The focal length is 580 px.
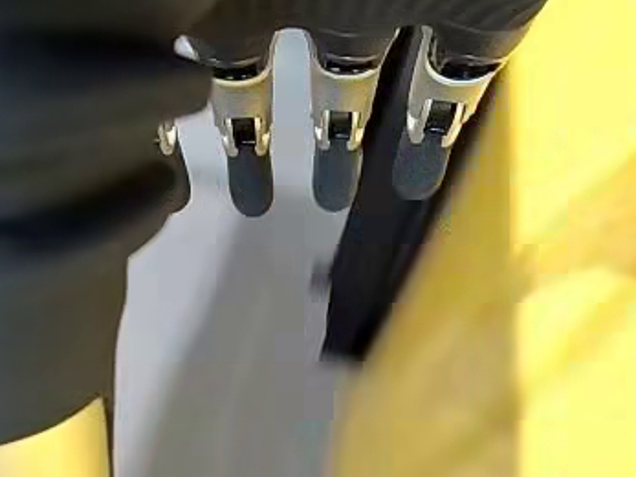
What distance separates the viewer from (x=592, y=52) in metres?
0.242

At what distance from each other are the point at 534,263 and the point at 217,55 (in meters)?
0.152

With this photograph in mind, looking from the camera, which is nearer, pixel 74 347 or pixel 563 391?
pixel 74 347

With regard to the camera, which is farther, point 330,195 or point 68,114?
point 330,195

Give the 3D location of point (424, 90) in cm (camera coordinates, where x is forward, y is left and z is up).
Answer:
(14.8, -2.6, 3.6)

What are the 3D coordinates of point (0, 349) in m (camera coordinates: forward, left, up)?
(0.059, 0.033, -0.012)

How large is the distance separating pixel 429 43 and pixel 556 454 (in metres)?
0.138

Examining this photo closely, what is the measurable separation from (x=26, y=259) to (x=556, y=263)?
0.210m

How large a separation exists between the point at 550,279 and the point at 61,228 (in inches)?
8.06

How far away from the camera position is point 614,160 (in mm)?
234

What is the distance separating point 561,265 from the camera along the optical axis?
0.226 m

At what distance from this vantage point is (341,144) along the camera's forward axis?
0.172 m

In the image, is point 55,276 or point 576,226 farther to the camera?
point 576,226

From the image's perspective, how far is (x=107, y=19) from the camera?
53 mm

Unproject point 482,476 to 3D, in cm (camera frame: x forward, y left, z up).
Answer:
(20.2, -5.9, -8.6)

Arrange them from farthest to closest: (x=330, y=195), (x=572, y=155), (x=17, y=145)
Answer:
(x=572, y=155) > (x=330, y=195) > (x=17, y=145)

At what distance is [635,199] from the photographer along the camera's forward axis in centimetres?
22.8

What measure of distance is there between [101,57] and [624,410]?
0.194m

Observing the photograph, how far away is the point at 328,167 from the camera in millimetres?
180

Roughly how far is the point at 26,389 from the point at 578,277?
8.12 inches

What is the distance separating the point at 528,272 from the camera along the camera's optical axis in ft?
0.753

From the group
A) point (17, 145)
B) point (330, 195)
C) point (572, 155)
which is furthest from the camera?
point (572, 155)

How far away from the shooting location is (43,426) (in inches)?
2.61
